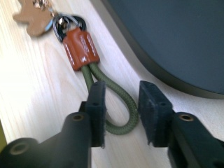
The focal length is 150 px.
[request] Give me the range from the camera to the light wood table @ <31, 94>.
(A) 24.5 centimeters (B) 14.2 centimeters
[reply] B
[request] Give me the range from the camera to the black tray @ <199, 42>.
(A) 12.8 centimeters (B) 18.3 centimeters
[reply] A
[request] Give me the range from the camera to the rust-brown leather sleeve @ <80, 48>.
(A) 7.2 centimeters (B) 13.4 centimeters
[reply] B
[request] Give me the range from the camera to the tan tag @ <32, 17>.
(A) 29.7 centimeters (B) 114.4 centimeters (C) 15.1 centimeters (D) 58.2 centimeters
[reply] C
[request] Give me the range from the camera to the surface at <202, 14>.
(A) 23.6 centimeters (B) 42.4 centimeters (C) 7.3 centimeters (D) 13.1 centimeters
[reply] D
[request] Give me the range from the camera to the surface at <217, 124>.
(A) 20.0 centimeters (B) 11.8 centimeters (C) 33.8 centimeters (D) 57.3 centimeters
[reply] B
